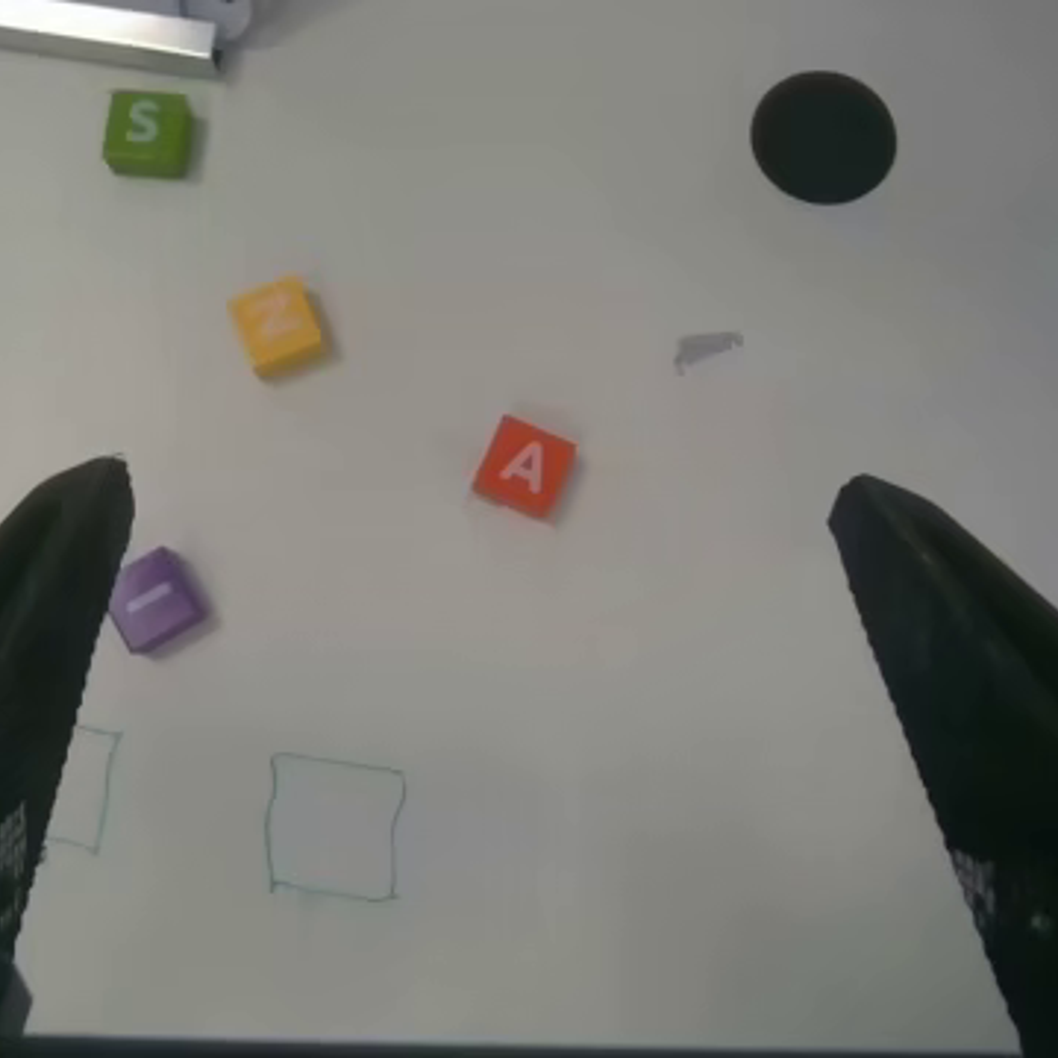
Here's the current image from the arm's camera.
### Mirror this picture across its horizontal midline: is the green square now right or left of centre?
left

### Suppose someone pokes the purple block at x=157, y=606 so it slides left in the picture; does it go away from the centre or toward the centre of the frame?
away from the centre

